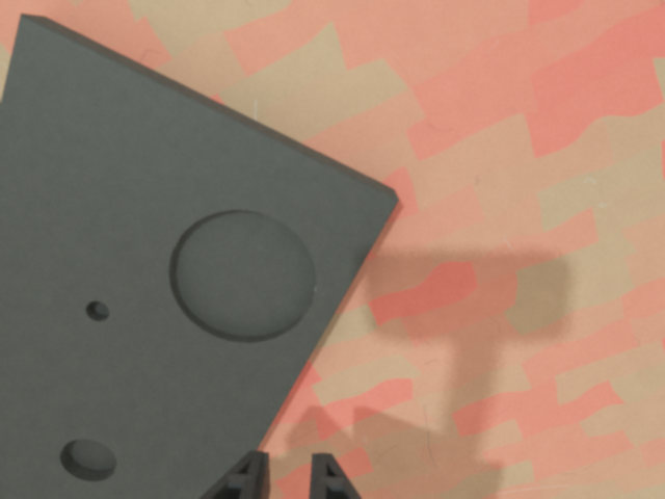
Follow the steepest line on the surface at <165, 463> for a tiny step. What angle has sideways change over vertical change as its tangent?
approximately 90 deg
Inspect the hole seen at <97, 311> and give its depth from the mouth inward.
approximately 0.4 centimeters
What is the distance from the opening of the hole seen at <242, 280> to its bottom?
approximately 0.4 centimeters
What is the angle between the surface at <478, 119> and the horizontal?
approximately 0 deg
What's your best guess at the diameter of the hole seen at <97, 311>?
approximately 0.7 centimeters
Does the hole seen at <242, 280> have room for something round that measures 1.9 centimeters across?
yes
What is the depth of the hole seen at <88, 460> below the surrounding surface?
approximately 0.5 centimeters
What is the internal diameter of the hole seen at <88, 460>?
approximately 1.9 centimeters
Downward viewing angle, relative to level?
approximately 68 deg
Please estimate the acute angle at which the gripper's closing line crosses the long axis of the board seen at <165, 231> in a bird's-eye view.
approximately 65 deg
